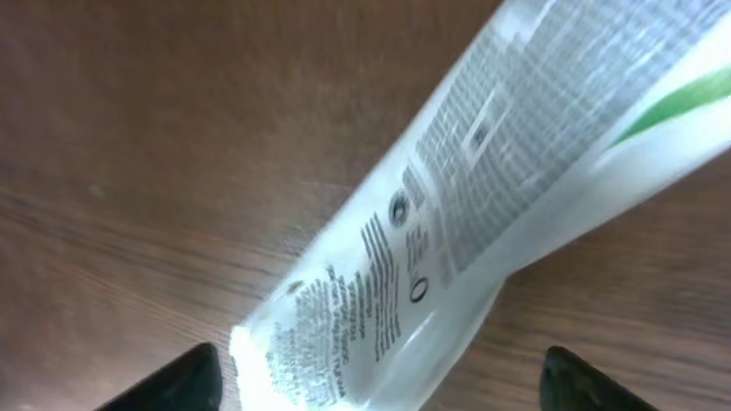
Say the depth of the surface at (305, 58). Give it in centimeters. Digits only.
14.4
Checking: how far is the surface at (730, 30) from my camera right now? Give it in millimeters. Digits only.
88
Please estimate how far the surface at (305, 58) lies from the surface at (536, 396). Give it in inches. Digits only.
5.0
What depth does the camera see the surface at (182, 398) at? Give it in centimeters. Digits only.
7.8
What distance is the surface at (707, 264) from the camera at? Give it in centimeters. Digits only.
9.9
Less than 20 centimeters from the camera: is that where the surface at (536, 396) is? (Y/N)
Y.
